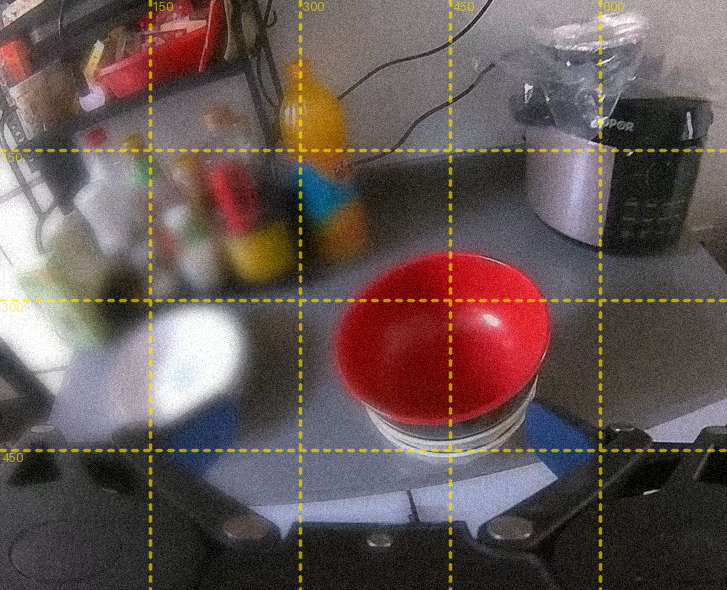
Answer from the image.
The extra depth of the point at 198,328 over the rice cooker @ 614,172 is 3.9 inches.
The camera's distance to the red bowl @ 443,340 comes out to 16.2 inches.
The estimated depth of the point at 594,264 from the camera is 21.9 inches.
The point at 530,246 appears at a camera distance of 23.8 inches.
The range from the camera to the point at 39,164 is 22.4 inches.
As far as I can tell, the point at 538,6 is 21.9 inches from the camera.
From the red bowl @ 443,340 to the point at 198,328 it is 12.8 inches.
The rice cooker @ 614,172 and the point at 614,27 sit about 7.7 inches from each other.
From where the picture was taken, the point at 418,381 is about 15.3 inches away.
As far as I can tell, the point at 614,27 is 16.6 inches from the camera.
